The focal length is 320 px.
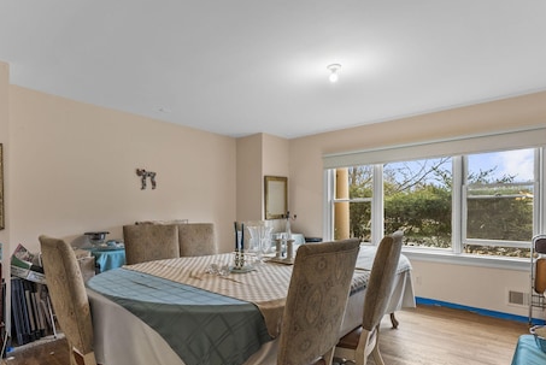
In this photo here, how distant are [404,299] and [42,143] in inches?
155

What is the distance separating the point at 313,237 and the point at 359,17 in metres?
3.65

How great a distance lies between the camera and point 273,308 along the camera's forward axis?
1.46 meters

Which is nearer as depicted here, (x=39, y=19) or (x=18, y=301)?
(x=39, y=19)

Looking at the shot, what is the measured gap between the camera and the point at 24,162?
314 cm

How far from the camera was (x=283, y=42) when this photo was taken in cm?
251

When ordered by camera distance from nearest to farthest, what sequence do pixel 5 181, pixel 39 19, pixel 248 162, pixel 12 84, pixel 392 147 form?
pixel 39 19 → pixel 5 181 → pixel 12 84 → pixel 392 147 → pixel 248 162

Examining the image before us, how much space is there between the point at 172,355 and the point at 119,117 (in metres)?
3.46

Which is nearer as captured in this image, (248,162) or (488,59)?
(488,59)

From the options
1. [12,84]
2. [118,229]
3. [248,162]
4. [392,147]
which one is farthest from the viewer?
[248,162]

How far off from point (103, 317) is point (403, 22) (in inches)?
99.4

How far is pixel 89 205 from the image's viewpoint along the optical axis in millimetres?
3648

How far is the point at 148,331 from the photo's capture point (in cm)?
138

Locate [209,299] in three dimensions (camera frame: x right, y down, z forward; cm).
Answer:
(-32, 58, 154)

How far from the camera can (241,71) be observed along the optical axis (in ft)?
9.87

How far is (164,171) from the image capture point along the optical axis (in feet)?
14.8

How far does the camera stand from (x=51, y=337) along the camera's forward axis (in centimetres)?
280

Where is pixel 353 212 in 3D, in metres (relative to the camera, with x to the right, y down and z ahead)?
(1.24, 0.49, 5.16)

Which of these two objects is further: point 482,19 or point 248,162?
point 248,162

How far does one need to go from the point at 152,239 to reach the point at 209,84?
5.30 feet

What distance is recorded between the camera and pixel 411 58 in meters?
2.82

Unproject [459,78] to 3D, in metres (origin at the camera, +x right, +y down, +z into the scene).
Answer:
(1.74, -0.96, 3.30)

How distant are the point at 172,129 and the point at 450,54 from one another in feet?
11.3
